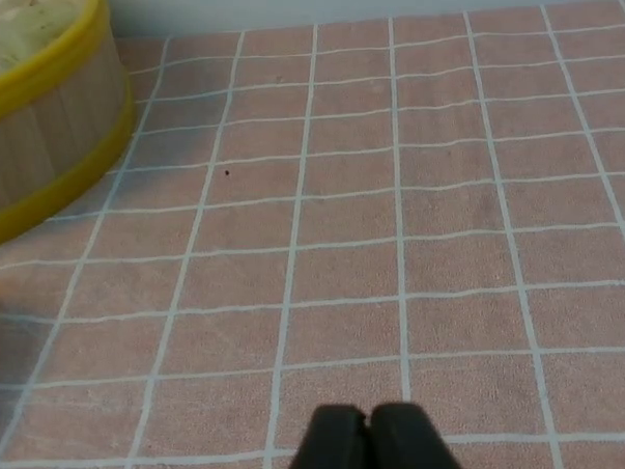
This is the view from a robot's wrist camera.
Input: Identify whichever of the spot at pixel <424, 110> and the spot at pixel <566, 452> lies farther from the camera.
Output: the spot at pixel <424, 110>
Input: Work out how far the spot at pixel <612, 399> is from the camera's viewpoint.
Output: roughly 31.8 centimeters
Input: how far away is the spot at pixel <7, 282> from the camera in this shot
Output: roughly 41.7 centimeters
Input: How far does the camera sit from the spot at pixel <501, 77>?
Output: roughly 51.7 centimeters
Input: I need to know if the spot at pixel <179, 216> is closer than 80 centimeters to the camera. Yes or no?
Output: yes
